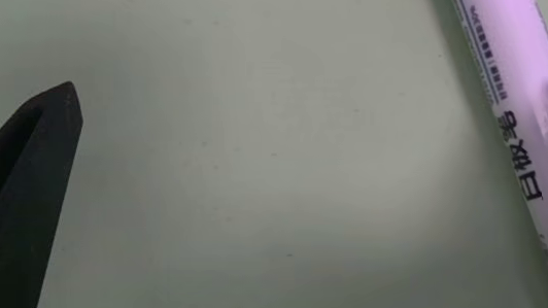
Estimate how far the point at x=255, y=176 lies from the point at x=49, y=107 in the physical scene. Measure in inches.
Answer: 2.1 inches
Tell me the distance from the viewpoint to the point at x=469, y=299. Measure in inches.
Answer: 5.6 inches
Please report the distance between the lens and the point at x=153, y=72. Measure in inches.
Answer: 6.2 inches
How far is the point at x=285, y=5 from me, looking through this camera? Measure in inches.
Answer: 6.2 inches
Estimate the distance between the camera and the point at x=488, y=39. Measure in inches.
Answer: 5.5 inches
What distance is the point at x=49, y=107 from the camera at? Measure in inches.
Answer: 4.4 inches
